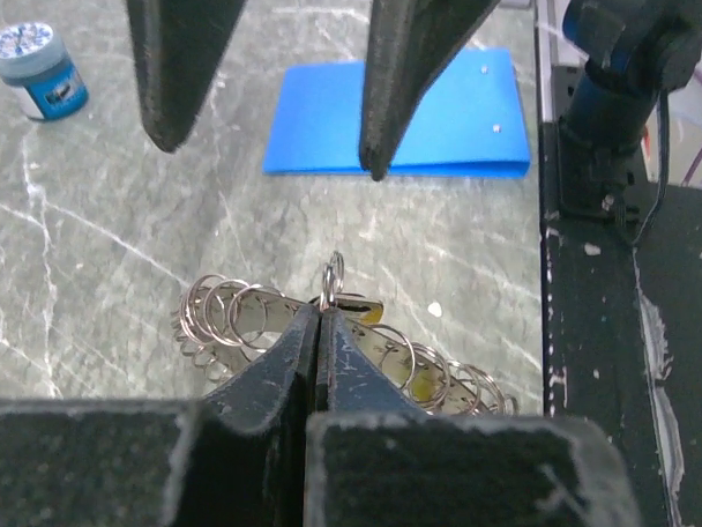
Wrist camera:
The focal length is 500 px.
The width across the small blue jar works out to 0.060 m.
